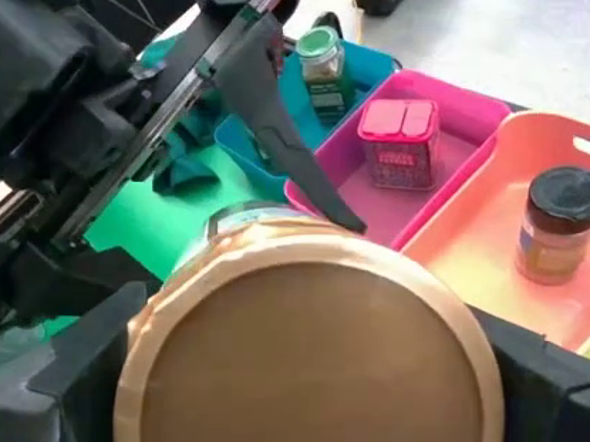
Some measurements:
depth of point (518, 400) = 2.9 inches
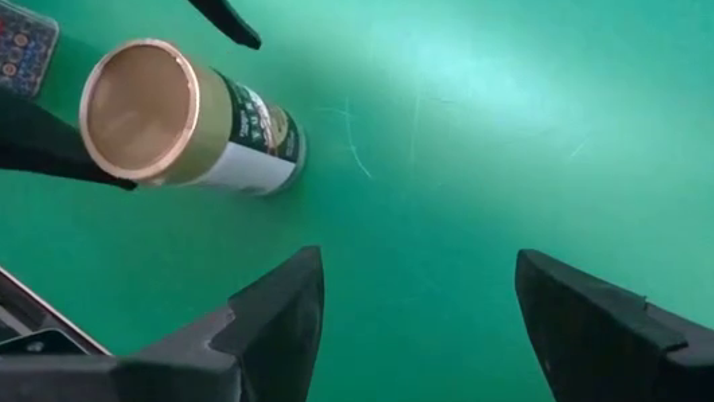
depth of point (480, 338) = 9.5 inches
